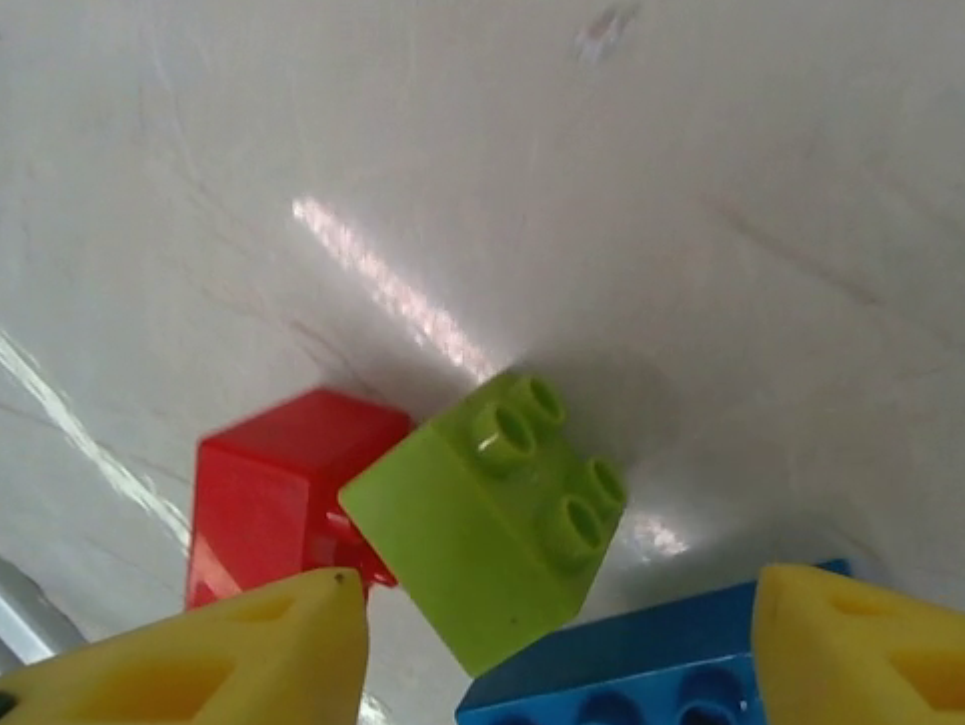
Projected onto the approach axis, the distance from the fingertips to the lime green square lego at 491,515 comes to 0.011 m.
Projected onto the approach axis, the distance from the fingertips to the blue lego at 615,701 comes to 0.010 m.
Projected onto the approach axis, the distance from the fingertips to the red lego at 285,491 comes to 0.019 m.
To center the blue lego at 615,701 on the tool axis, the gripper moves 0.009 m right and 0.029 m down.
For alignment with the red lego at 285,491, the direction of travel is left.
